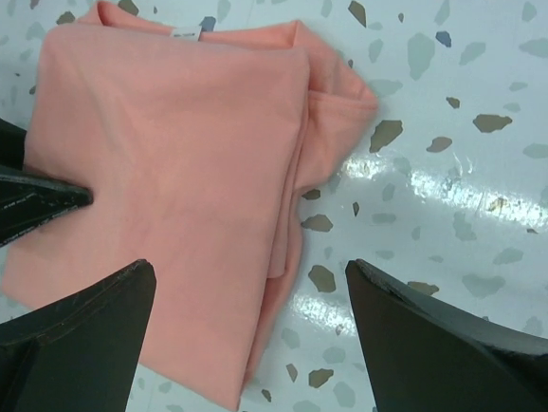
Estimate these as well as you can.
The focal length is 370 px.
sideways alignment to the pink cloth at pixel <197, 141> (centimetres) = 3 left
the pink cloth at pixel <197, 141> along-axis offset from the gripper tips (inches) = 5
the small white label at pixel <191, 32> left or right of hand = left
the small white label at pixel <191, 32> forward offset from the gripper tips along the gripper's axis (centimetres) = 20
